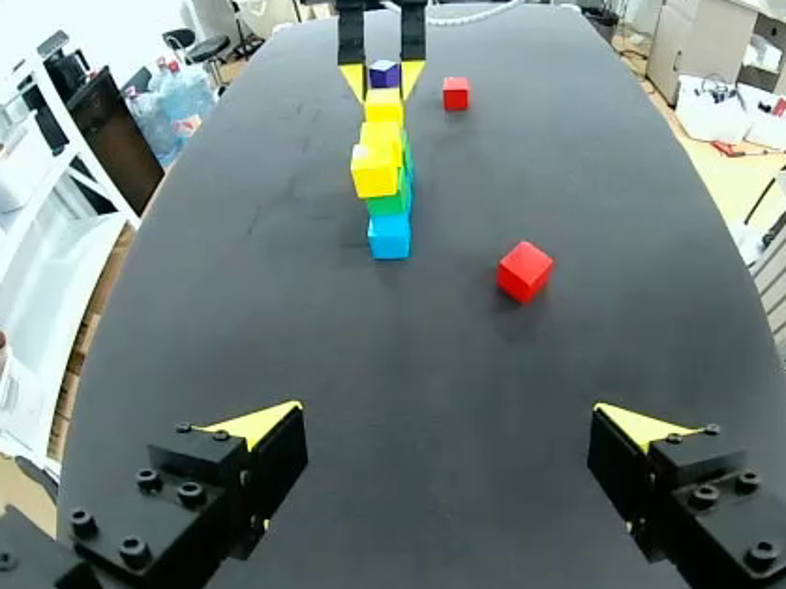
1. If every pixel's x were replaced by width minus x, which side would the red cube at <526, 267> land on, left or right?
left
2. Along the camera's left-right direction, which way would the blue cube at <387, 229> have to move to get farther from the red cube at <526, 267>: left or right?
left
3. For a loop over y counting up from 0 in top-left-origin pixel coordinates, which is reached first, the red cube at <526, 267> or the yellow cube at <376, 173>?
the yellow cube
